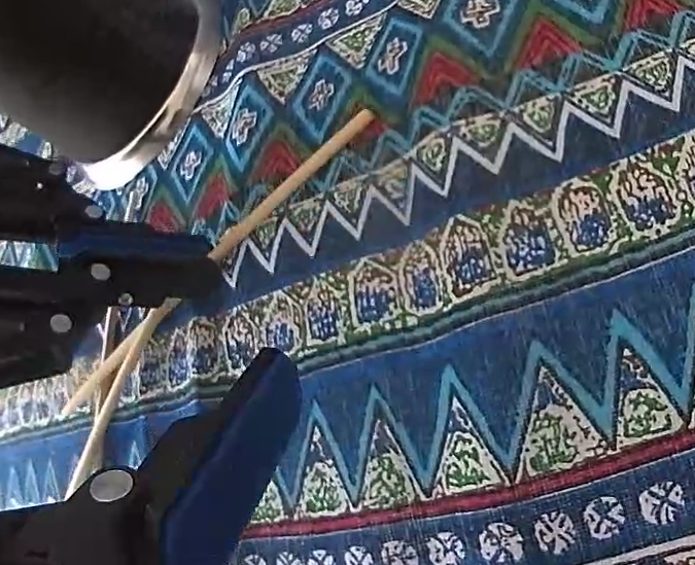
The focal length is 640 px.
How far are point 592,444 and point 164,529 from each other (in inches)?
4.47

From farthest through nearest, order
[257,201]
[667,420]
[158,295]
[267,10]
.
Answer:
1. [267,10]
2. [257,201]
3. [158,295]
4. [667,420]

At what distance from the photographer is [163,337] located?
0.26 meters

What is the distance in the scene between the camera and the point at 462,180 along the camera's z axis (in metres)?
0.20

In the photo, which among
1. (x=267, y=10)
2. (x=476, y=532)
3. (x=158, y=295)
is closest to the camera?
(x=476, y=532)

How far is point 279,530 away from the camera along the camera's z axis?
0.654 ft

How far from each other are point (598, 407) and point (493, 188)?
74 mm

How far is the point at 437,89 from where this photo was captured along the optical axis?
210 mm

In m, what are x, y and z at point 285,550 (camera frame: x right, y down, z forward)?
(-0.025, 0.088, 0.196)

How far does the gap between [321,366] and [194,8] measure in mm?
206

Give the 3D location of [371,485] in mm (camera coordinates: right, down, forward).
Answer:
(5, 61, 184)

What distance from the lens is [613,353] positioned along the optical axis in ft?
0.51

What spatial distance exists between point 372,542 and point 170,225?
0.526ft

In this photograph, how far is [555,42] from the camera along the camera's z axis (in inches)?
7.48

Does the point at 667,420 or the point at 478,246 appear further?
the point at 478,246

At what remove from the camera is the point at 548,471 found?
0.513 feet

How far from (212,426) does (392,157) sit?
0.14 m

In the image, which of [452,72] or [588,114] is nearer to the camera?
[588,114]

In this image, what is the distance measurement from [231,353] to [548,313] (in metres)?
0.12

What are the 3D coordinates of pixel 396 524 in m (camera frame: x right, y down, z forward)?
(0.011, 0.071, 0.176)

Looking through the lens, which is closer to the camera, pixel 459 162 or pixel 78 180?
pixel 459 162

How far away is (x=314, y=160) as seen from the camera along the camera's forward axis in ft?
0.77

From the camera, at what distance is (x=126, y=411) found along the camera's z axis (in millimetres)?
258
